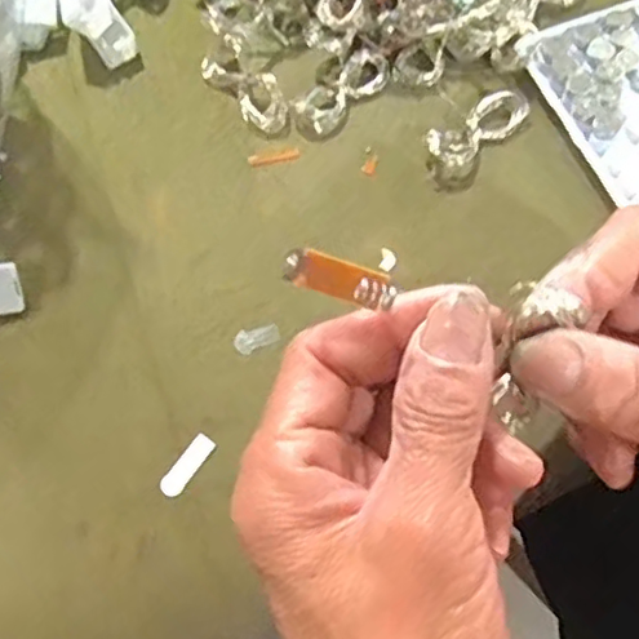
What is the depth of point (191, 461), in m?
0.261
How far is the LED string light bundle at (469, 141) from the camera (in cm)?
30.8
